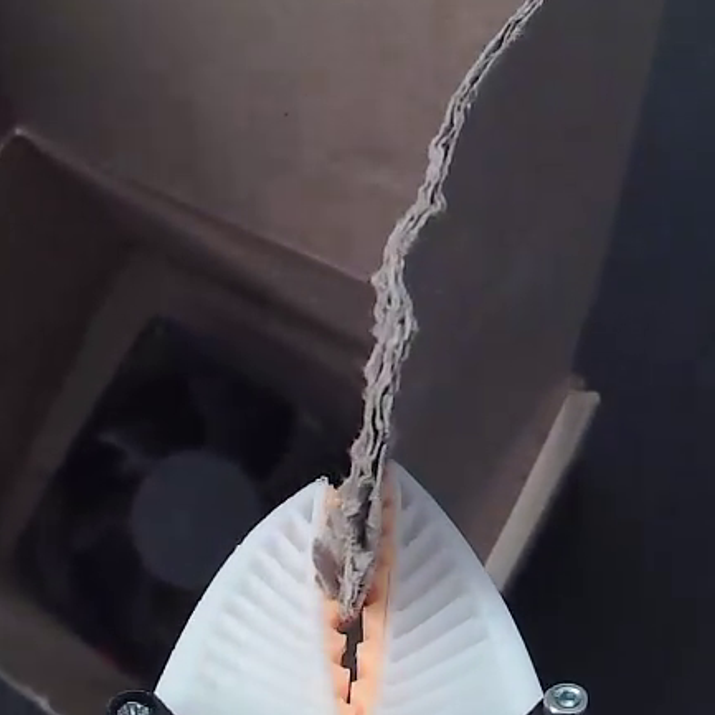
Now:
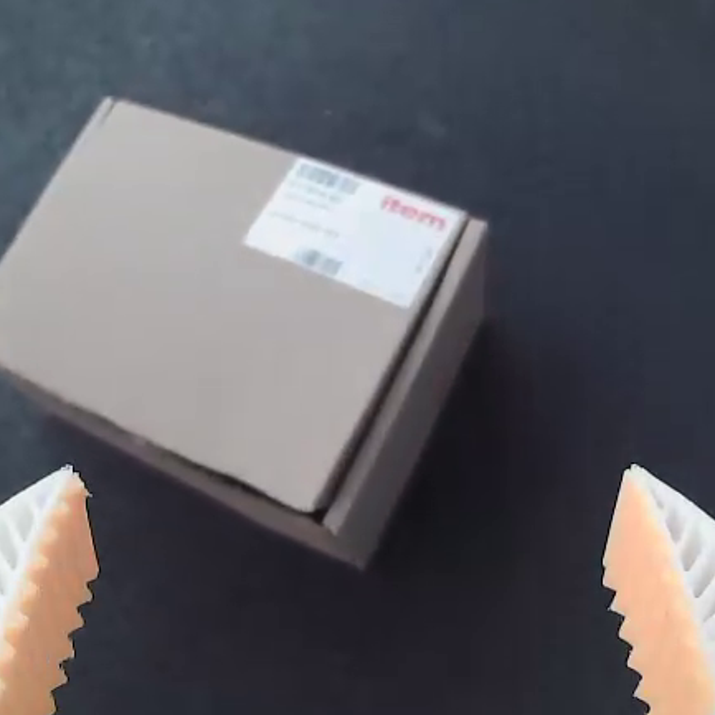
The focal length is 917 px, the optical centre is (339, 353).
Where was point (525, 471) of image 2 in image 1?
[627, 668]
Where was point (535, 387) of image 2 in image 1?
[652, 545]
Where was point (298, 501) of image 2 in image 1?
out of view
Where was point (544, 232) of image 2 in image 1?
[675, 299]
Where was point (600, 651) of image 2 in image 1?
out of view
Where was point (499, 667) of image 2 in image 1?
out of view
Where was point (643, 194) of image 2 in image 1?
out of view
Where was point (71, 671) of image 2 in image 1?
out of view
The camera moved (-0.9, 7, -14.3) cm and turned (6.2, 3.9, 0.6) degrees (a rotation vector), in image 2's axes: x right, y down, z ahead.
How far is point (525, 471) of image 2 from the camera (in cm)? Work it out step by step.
In image 1: (627, 668)
Lens distortion: too large to triangulate
Depth ≈ 38.6 cm
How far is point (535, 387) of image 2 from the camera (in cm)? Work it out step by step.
In image 1: (652, 545)
Lens distortion: too large to triangulate
Depth ≈ 39.9 cm
